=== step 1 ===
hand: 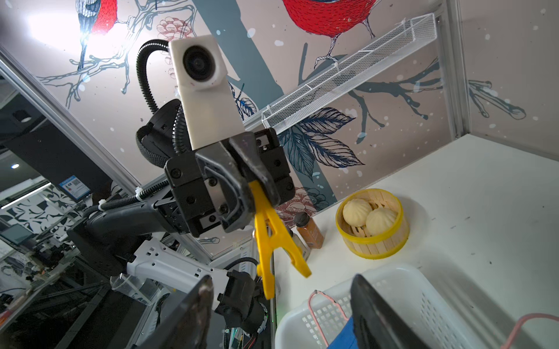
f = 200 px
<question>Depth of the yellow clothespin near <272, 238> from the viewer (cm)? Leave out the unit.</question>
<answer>10.1</answer>
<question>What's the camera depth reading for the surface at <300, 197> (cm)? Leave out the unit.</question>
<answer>74.1</answer>
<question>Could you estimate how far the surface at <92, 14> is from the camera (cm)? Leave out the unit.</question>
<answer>48.1</answer>
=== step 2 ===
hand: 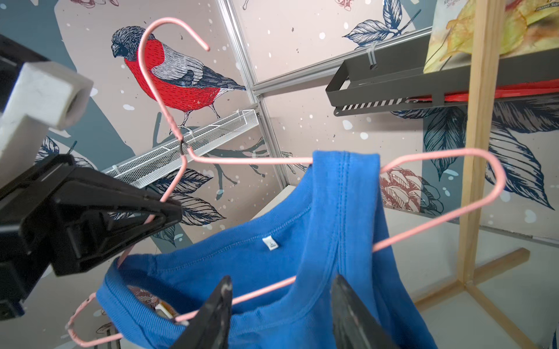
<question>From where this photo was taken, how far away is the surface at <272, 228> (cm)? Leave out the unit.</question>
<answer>20.0</answer>
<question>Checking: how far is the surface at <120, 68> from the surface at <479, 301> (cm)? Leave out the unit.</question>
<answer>93.0</answer>
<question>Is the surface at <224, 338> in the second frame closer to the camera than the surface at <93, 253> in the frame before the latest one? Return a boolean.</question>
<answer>true</answer>
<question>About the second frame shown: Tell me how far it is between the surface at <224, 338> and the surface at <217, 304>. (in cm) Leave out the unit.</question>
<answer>2.0</answer>
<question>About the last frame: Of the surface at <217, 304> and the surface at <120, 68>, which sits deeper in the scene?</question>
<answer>surface at <120, 68></answer>
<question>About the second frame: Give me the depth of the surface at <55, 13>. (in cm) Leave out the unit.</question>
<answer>43.5</answer>
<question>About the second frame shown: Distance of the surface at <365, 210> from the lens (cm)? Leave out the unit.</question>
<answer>13.4</answer>
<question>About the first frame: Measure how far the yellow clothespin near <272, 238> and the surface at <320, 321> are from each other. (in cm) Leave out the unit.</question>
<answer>34.8</answer>
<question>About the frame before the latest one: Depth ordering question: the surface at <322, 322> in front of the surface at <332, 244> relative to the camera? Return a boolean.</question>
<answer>true</answer>
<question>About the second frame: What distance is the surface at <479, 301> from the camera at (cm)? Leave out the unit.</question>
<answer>35.1</answer>
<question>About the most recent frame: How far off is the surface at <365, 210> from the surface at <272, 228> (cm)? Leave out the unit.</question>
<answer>9.8</answer>
